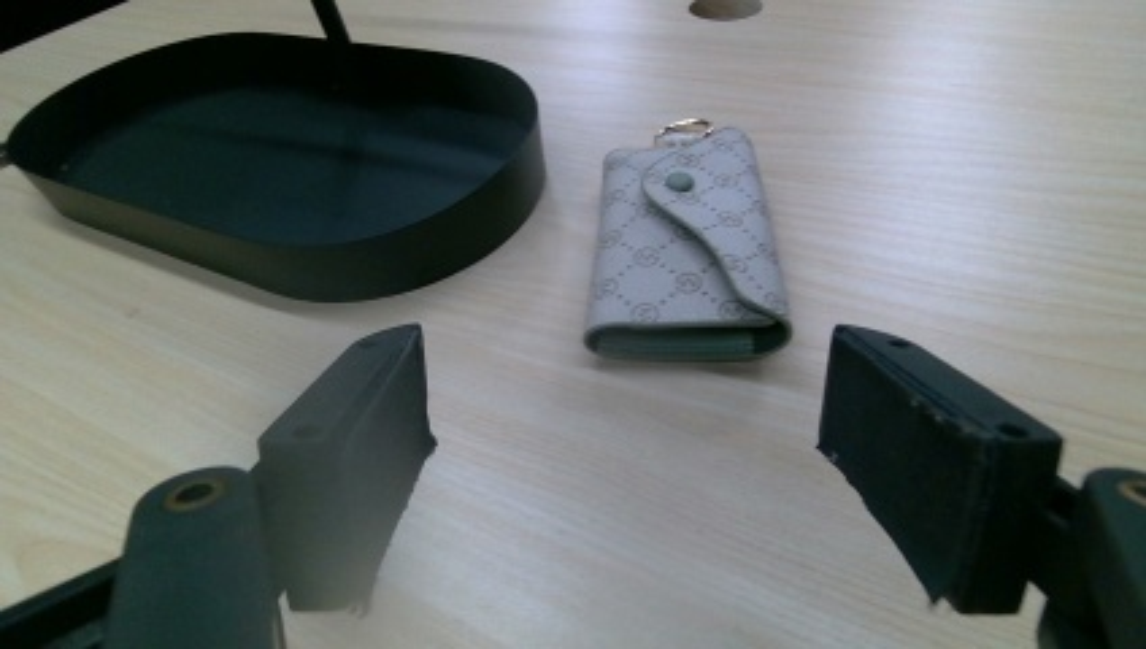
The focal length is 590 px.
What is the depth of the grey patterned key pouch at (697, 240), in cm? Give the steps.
Actual size ≈ 6.0 cm
Endpoints: (598, 240), (774, 240)
Size in pixels = 774 - 598 = 176 px
Depth = focal length * actual size / size in pixels = 590 * 6.0 / 176 = 20.1 cm
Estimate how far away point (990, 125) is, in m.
0.270
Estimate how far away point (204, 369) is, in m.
0.213
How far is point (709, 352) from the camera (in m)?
0.189
